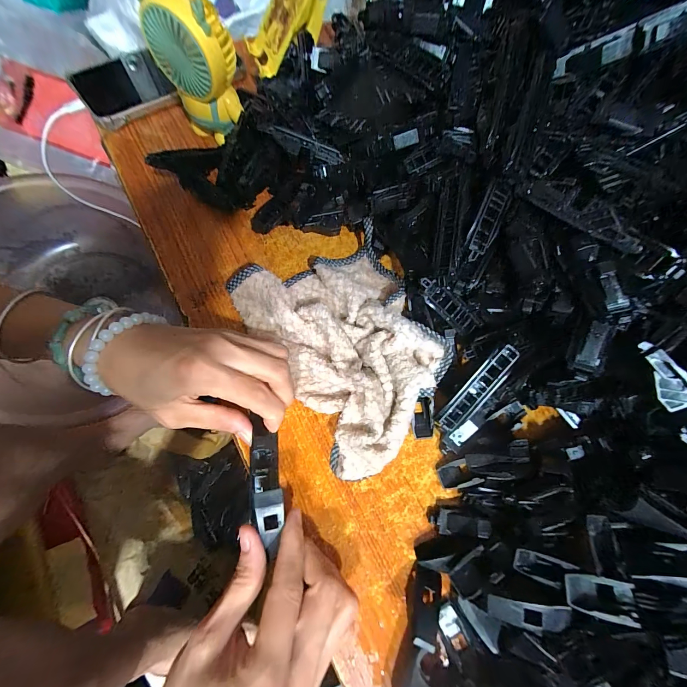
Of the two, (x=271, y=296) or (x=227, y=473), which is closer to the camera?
(x=271, y=296)

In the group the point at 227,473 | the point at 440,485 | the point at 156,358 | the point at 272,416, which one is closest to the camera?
the point at 156,358

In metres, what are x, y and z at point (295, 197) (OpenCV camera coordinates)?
(-0.041, -0.126, 0.274)

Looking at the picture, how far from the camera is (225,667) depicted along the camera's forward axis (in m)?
0.150

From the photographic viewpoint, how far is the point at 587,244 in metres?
0.191

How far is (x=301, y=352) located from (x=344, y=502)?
0.372ft

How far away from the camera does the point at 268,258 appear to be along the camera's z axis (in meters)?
0.288

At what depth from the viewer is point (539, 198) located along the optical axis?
0.208 m

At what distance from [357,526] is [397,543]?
1.17 inches

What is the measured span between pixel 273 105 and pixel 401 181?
0.473 ft

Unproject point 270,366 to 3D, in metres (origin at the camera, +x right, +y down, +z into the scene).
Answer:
(-0.047, 0.015, 0.204)

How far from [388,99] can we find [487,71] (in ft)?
0.236

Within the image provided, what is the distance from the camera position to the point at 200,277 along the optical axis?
0.905ft

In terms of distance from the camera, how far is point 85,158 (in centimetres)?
65.7

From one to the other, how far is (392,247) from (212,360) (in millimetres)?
175

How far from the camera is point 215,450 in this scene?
59.4cm

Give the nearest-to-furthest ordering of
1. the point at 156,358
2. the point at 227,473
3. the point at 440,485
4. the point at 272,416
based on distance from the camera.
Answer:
1. the point at 156,358
2. the point at 272,416
3. the point at 440,485
4. the point at 227,473

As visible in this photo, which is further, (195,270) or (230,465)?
(230,465)

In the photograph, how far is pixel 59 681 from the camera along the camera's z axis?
0.702ft

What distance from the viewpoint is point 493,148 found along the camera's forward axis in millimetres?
218

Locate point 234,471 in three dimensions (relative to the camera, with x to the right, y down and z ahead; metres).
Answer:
(-0.207, 0.244, 0.601)

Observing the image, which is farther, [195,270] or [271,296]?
[195,270]

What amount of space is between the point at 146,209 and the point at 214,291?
0.362ft
